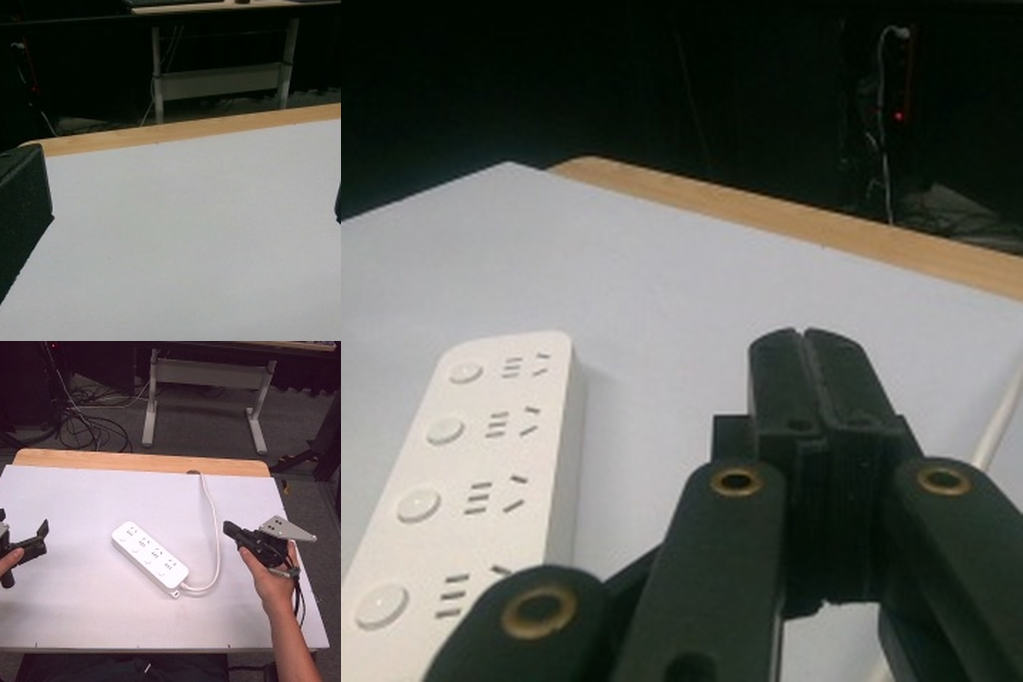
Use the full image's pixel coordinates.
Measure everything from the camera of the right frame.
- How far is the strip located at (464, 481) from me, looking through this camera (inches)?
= 10.0
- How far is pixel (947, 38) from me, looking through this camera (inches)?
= 75.9
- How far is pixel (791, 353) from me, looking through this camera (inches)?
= 4.1
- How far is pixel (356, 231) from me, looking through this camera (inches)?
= 22.3
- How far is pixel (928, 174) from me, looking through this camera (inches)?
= 86.5
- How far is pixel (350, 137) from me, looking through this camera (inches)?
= 38.4
